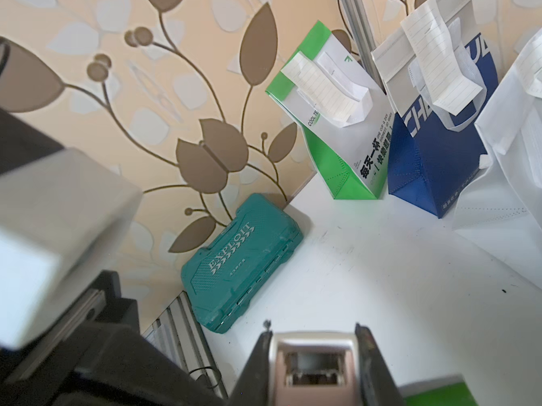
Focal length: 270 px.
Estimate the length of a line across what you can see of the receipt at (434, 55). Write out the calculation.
Physical size ≈ 12.8 cm
Opposite edges: (411, 13), (463, 107)
Size in pixels = √((463 - 411)² + (107 - 13)²) = 107 px
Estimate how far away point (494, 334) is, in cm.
32.4
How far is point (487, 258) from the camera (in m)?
0.377
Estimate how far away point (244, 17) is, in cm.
54.4
